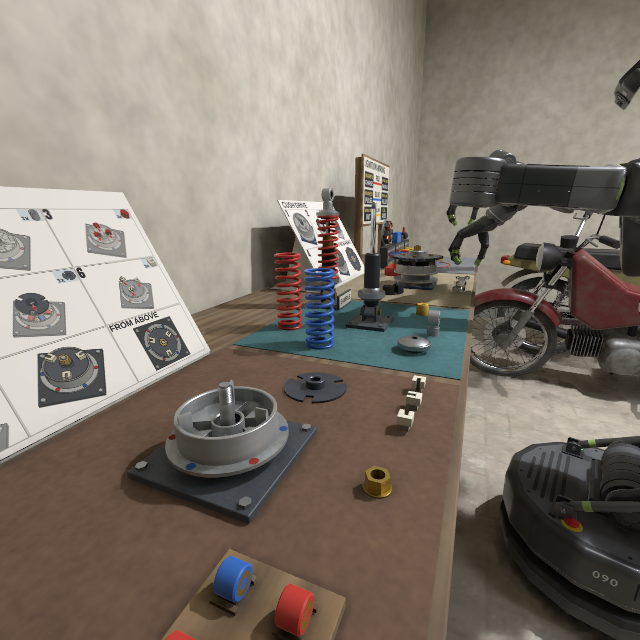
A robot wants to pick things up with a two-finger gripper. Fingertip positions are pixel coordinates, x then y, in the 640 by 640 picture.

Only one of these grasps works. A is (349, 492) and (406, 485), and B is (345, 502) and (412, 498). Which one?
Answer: A

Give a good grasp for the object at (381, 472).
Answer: [[351, 482], [403, 488]]

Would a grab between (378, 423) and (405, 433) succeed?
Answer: No

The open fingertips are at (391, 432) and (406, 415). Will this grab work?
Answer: Yes

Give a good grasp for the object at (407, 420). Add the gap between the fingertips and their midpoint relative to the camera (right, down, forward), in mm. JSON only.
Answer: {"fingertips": [[386, 421], [423, 429]], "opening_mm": 40, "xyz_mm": [92, 115, 393]}

